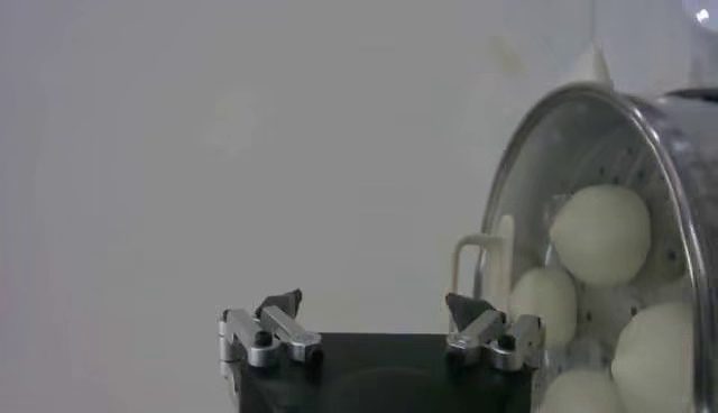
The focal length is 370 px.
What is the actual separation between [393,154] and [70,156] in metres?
0.56

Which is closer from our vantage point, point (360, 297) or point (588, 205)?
point (588, 205)

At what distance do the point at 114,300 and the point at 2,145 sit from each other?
33.9 cm

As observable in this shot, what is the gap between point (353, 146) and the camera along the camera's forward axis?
608 millimetres

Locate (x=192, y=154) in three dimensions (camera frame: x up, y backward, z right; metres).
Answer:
(0.092, -0.626, -0.287)

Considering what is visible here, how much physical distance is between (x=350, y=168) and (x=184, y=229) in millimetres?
297

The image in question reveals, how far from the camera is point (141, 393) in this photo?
59.6cm

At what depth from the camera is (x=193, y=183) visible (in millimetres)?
622

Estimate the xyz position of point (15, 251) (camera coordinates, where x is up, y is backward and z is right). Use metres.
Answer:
(-0.075, -0.630, -0.595)

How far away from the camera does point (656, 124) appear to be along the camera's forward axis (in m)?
0.18

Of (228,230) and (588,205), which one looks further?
(228,230)

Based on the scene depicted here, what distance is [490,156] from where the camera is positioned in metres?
0.59

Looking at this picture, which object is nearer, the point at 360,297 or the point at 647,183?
the point at 647,183

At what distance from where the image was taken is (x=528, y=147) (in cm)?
31.8

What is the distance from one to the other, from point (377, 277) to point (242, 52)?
447 millimetres

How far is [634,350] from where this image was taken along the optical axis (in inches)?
7.74

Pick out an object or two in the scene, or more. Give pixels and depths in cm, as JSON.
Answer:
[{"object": "covered steamer", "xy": [672, 146], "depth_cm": 17.1}]

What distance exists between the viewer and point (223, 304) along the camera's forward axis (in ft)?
1.97
